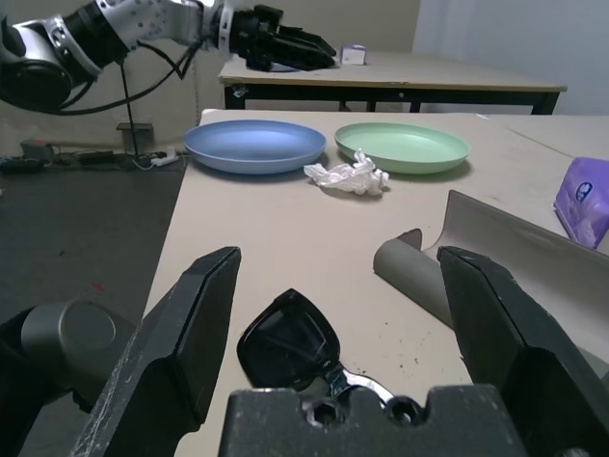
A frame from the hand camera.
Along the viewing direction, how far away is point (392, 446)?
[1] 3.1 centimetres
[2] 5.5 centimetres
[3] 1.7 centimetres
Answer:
2
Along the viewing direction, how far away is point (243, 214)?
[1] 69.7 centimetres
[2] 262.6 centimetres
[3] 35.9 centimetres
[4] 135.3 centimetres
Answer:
3
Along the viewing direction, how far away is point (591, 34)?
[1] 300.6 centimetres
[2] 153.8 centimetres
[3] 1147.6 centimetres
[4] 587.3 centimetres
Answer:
2
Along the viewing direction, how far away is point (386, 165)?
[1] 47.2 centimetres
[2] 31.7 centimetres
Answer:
1
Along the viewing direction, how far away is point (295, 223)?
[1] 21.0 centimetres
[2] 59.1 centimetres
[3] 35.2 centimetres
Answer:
3
